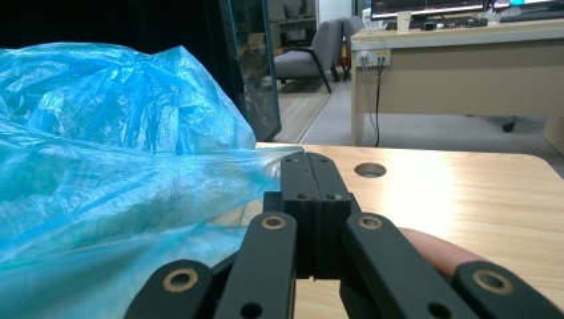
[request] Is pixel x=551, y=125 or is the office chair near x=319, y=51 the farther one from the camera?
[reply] the office chair near x=319, y=51
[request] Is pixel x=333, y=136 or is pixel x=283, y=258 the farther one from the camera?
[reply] pixel x=333, y=136
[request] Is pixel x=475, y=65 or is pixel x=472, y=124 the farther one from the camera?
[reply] pixel x=472, y=124
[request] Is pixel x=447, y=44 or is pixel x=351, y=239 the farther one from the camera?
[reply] pixel x=447, y=44
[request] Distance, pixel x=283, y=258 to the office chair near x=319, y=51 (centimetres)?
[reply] 345 cm
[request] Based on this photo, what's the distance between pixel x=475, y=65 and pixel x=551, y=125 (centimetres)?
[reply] 89 cm
